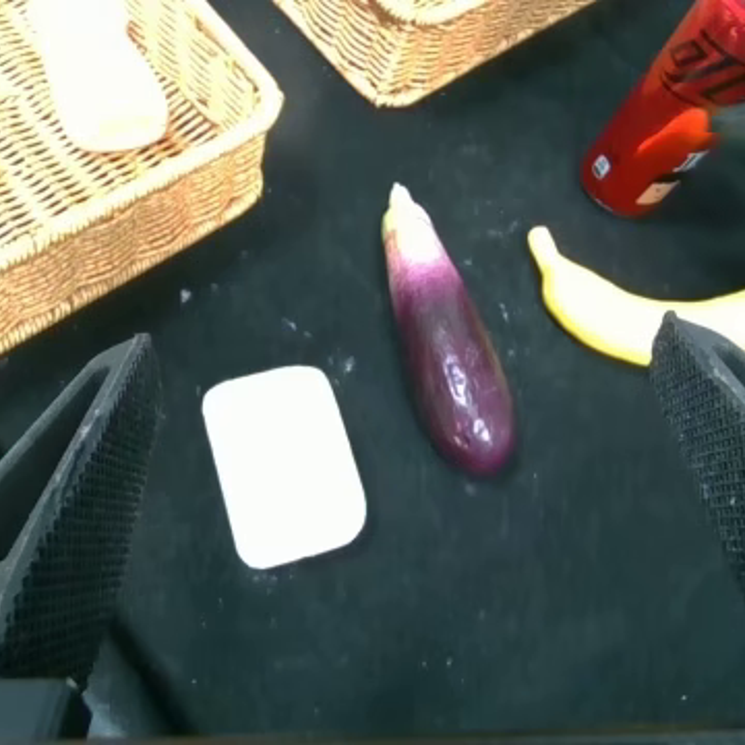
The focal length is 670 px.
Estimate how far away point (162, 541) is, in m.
0.293
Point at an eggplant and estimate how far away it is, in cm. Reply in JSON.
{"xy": [458, 381], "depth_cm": 31.9}
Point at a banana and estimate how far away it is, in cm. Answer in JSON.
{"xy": [609, 317], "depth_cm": 36.8}
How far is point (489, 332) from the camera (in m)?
0.374
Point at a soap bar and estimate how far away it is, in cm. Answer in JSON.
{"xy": [108, 100], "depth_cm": 33.4}
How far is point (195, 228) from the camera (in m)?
0.342
